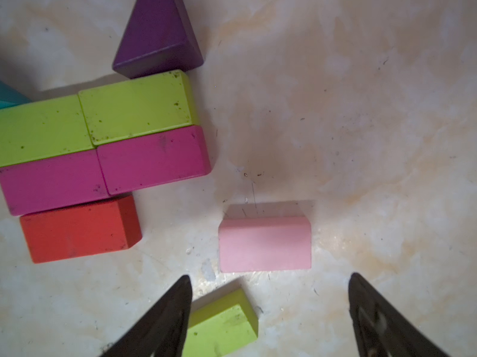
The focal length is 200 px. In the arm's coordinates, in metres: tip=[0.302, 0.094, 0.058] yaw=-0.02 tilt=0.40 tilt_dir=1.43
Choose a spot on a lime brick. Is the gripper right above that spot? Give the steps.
Lime brick: at (145, 105)
Where the gripper would land: (266, 253)
Offset right in the picture ≈ -0.072 m
Offset up in the picture ≈ 0.087 m
Picture right, in the arm's axes = (cos(yaw), sin(yaw)) = (cos(-0.02), sin(-0.02)) = (1.000, -0.020)
Picture up, in the arm's axes = (-sin(yaw), cos(yaw)) = (0.020, 1.000)
Move = offset right * picture right + offset up * picture up = -0.072 * (1.000, -0.020) + 0.087 * (0.020, 1.000) = (-0.070, 0.088) m
New position = tip + move = (0.302, 0.094) + (-0.070, 0.088) = (0.232, 0.182) m
Length of the move = sqrt((-0.070)^2 + 0.088^2) = 0.112 m
Lined up (within 0.02 m)? 0.112 >= 0.02, so no
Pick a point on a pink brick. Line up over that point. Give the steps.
Pink brick: at (269, 244)
Where the gripper would land: (266, 253)
Offset right in the picture ≈ 0.002 m
Offset up in the picture ≈ 0.006 m
Picture right, in the arm's axes = (cos(yaw), sin(yaw)) = (cos(-0.02), sin(-0.02)) = (1.000, -0.020)
Picture up, in the arm's axes = (-sin(yaw), cos(yaw)) = (0.020, 1.000)
Move = offset right * picture right + offset up * picture up = 0.002 * (1.000, -0.020) + 0.006 * (0.020, 1.000) = (0.002, 0.006) m
New position = tip + move = (0.302, 0.094) + (0.002, 0.006) = (0.304, 0.100) m
Length of the move = sqrt(0.002^2 + 0.006^2) = 0.006 m
Lined up before the move (within 0.02 m)? 0.006 < 0.02, so yes
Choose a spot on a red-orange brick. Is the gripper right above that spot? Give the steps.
Red-orange brick: at (95, 227)
Where the gripper would land: (266, 253)
Offset right in the picture ≈ -0.106 m
Offset up in the picture ≈ 0.018 m
Picture right, in the arm's axes = (cos(yaw), sin(yaw)) = (cos(-0.02), sin(-0.02)) = (1.000, -0.020)
Picture up, in the arm's axes = (-sin(yaw), cos(yaw)) = (0.020, 1.000)
Move = offset right * picture right + offset up * picture up = -0.106 * (1.000, -0.020) + 0.018 * (0.020, 1.000) = (-0.106, 0.020) m
New position = tip + move = (0.302, 0.094) + (-0.106, 0.020) = (0.196, 0.114) m
Length of the move = sqrt((-0.106)^2 + 0.020^2) = 0.108 m
Lined up (within 0.02 m)? 0.108 >= 0.02, so no
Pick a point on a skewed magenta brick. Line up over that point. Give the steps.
Skewed magenta brick: at (167, 156)
Where the gripper would land: (266, 253)
Offset right in the picture ≈ -0.060 m
Offset up in the picture ≈ 0.059 m
Picture right, in the arm's axes = (cos(yaw), sin(yaw)) = (cos(-0.02), sin(-0.02)) = (1.000, -0.020)
Picture up, in the arm's axes = (-sin(yaw), cos(yaw)) = (0.020, 1.000)
Move = offset right * picture right + offset up * picture up = -0.060 * (1.000, -0.020) + 0.059 * (0.020, 1.000) = (-0.059, 0.060) m
New position = tip + move = (0.302, 0.094) + (-0.059, 0.060) = (0.243, 0.154) m
Length of the move = sqrt((-0.059)^2 + 0.060^2) = 0.084 m
Lined up before the move (within 0.02 m)? 0.084 >= 0.02, so no
